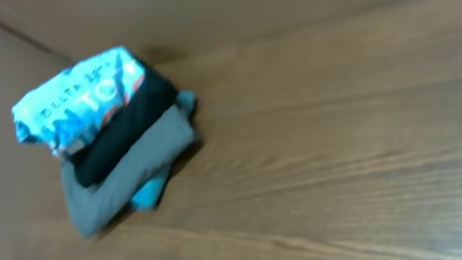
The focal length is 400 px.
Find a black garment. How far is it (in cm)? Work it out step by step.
Pixel: (94, 160)
Edges: (79, 183), (164, 78)
Span in the image = sqrt((164 - 79)^2 + (183 - 78)^2) = 135 px
True span: about 23.0 cm
Depth = focal length * true span / span in the image = 400 * 23.0 / 135 = 68.1 cm
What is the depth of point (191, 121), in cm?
74.1
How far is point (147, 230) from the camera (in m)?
0.69
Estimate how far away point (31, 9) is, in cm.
78.6
